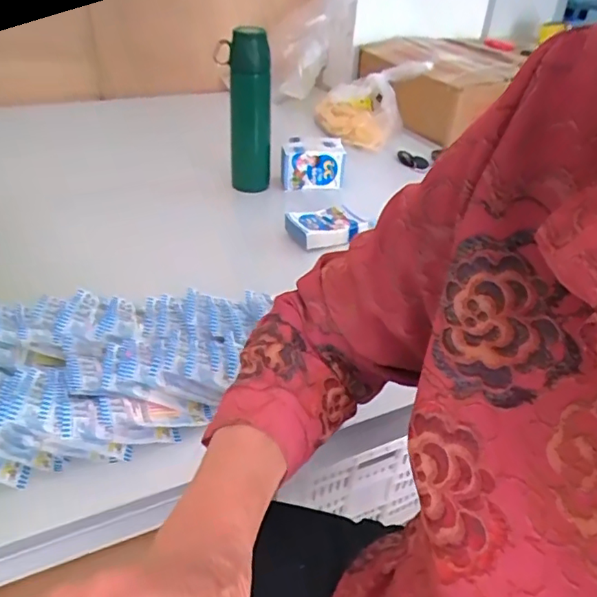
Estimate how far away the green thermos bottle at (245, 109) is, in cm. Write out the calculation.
Endpoints: (239, 26), (247, 192)
Actual size ~ 29.7 cm
Apparent size = sqrt((247 - 239)**2 + (192 - 26)**2) = 166 px
Focal length ~ 540 px
Depth = focal length * actual size / apparent size = 540 * 29.7 / 166 = 96.6 cm
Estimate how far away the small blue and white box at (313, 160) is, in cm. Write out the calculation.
Endpoints: (281, 163), (344, 163)
Actual size ~ 11.8 cm
Apparent size = 344 - 281 = 63 px
Depth = focal length * actual size / apparent size = 540 * 11.8 / 63 = 101.1 cm
